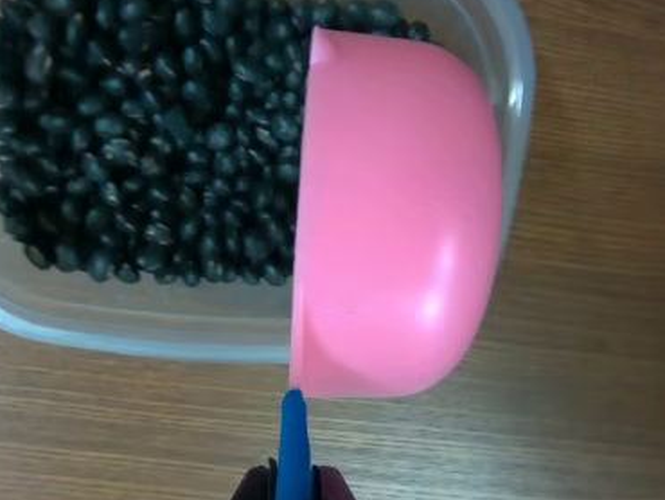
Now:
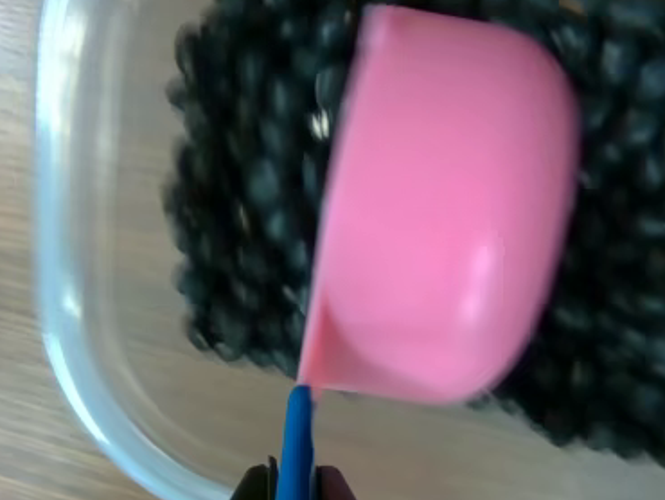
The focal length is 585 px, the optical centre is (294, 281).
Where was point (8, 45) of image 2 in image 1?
out of view
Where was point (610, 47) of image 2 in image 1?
[280, 28]
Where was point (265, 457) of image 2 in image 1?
on the gripper
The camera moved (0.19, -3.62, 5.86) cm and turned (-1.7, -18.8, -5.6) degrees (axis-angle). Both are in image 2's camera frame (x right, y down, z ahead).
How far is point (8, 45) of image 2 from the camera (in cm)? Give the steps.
In image 1: out of view, so can't triangulate
Estimated depth ≈ 16.4 cm
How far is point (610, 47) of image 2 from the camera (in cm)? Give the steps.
In image 1: (280, 28)
Lens distortion: small
With the camera's turn undone = (280, 28) rotated by (1.7, 18.8, 5.6) degrees = (507, 2)
Shift in x = 507 − 610 = -103 px
Pixels from centre = 507 − 294 = 213 px
Depth = (focal length × move right − pixels from centre × move ahead) ÷ shift = (585 × 0.19 − 213 × 5.86) ÷ (-103) = (111.15 − 1248.18) ÷ (-103) = -1137.03 ÷ (-103) = 11.0 cm
